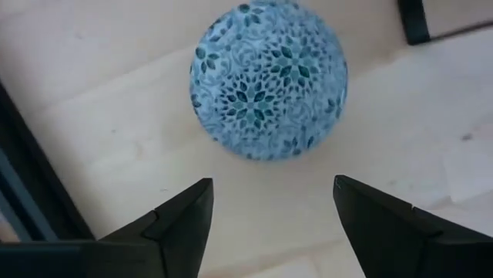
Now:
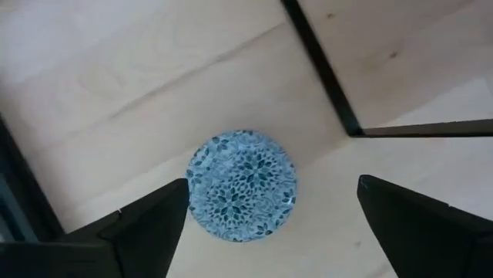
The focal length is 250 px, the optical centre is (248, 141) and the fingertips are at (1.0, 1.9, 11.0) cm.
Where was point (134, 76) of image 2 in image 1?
out of view
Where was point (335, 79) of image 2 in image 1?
out of view
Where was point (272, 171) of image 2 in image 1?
[318, 66]
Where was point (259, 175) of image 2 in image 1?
[300, 68]
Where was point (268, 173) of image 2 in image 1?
[312, 67]
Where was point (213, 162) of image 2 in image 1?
[237, 39]
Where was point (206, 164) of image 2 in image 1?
[225, 41]
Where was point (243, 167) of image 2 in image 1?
[279, 53]
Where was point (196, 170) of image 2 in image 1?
[211, 48]
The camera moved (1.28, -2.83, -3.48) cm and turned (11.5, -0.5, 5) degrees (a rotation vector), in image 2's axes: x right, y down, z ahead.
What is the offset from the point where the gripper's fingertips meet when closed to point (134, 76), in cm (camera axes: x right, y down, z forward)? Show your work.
In image 1: out of view, so can't triangulate
Estimated depth ≈ 17.1 cm
Right of the camera = (x - centre x) × depth / focal length = (134 - 248) × 17.1 / 250 = -7.8 cm
Down from the camera = (y - centre y) × depth / focal length = (76 - 141) × 17.1 / 250 = -4.4 cm
Offset = (right, down, depth) - fingertips = (-7.8, -4.4, 17.1) - (1.0, 1.9, 11.0) = (-8.8, -6.3, 6.1) cm
Between the fingers? no
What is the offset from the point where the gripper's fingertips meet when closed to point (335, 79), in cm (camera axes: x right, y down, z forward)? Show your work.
In image 1: out of view, so can't triangulate
Estimated depth ≈ 17.1 cm
Right of the camera = (x - centre x) × depth / focal length = (335 - 248) × 17.1 / 250 = 6.0 cm
Down from the camera = (y - centre y) × depth / focal length = (79 - 141) × 17.1 / 250 = -4.2 cm
Offset = (right, down, depth) - fingertips = (6.0, -4.2, 17.1) - (1.0, 1.9, 11.0) = (5.0, -6.1, 6.1) cm
Between the fingers? no
